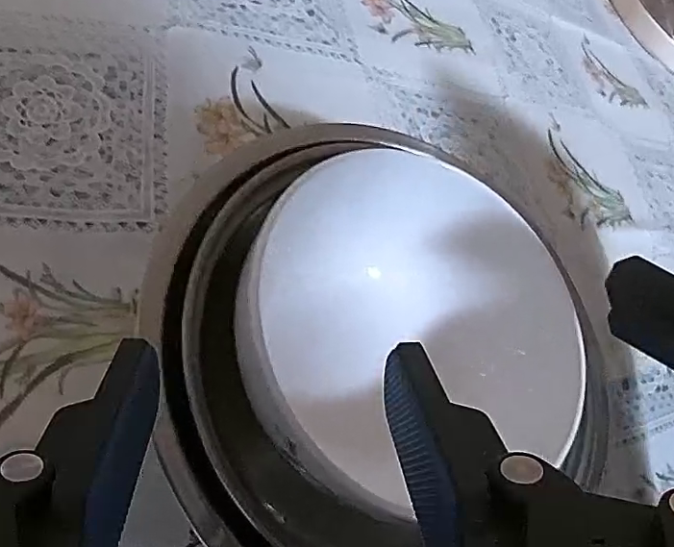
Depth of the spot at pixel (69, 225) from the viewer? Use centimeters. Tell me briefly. I'd estimate 18.9cm.
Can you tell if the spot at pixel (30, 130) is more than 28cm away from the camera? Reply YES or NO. NO
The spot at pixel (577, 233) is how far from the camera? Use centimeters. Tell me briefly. The depth is 31.5cm.
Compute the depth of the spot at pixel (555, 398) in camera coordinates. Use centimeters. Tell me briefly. 17.3cm from the camera.
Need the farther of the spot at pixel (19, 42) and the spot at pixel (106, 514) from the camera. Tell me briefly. The spot at pixel (19, 42) is the farther one.
